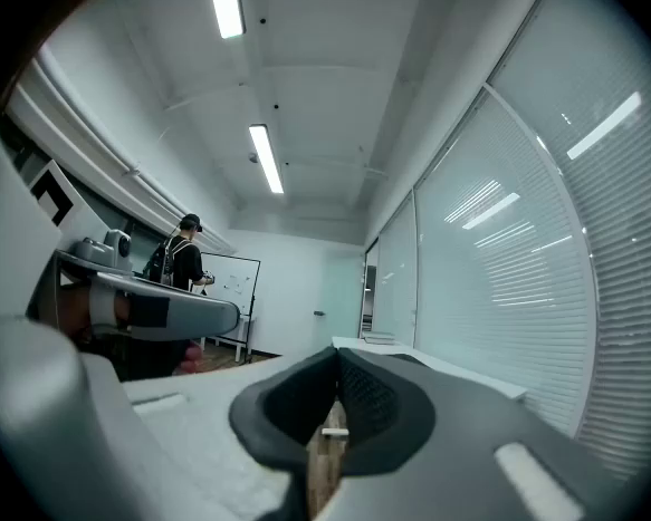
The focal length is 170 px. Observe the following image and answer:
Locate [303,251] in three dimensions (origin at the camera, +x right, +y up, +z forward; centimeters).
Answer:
(-46.3, 18.6, 348.7)

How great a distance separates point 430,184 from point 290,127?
2.167 metres

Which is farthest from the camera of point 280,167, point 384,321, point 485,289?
point 280,167

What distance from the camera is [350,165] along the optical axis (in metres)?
2.401

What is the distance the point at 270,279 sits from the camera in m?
3.312

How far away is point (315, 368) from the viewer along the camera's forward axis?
0.085 meters

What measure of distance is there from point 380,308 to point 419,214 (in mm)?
1239

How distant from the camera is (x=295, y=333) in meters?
3.036

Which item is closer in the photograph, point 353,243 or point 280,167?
point 280,167

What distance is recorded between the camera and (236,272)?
2.689m

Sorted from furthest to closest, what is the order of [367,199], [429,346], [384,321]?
[367,199] > [384,321] > [429,346]

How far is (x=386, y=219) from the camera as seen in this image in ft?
7.364

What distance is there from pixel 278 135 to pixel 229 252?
98.58 inches

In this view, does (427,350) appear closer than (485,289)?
No

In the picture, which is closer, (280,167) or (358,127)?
(358,127)

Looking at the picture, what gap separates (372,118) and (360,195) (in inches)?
65.61

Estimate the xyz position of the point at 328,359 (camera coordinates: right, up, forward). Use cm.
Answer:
(0.1, -6.1, 9.5)

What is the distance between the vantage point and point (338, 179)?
3.066 meters

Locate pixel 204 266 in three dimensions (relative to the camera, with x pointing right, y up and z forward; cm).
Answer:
(-215.9, -9.0, 270.8)

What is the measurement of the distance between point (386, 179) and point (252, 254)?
2947mm

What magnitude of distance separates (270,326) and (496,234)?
133.96 inches

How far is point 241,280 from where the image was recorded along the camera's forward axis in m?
2.658

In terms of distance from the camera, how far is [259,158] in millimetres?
2037
